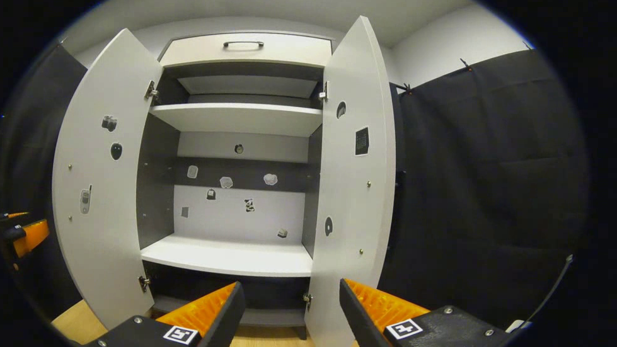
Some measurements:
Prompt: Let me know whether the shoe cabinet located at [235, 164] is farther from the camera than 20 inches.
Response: yes

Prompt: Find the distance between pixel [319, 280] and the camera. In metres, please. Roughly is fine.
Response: I'd estimate 0.38 metres.

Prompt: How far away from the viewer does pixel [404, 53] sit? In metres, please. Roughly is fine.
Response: Roughly 1.51 metres from the viewpoint.

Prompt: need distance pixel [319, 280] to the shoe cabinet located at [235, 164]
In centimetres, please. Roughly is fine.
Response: Roughly 52 centimetres.

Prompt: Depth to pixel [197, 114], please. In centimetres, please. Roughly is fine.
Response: Estimated at 48 centimetres.

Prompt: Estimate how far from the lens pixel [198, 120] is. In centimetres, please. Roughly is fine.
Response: About 53 centimetres.

